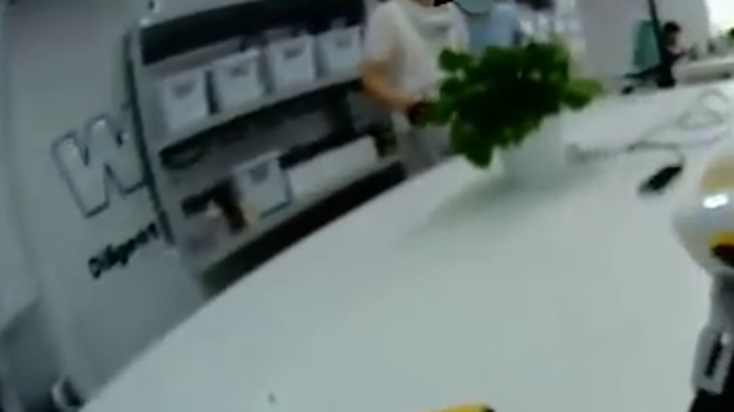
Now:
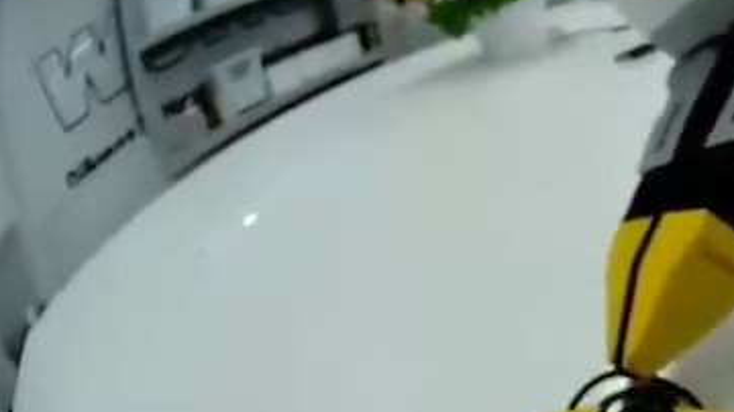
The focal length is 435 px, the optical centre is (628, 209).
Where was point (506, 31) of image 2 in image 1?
[528, 156]
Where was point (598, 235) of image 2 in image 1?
[656, 402]
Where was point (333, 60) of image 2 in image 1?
[350, 162]
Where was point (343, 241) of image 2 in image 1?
[424, 405]
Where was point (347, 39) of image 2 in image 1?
[363, 142]
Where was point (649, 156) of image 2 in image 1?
[700, 375]
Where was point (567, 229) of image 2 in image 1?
[629, 397]
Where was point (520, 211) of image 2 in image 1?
[585, 379]
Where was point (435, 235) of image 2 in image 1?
[513, 404]
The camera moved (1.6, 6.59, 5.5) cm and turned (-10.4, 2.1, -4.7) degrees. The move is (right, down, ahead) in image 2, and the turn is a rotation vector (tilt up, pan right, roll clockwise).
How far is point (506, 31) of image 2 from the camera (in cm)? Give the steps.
In image 1: (528, 156)
Lens distortion: too large to triangulate
Estimated depth ~ 72.4 cm
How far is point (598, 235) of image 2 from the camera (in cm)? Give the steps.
In image 1: (656, 402)
Lens distortion: too large to triangulate
Estimated depth ~ 24.0 cm
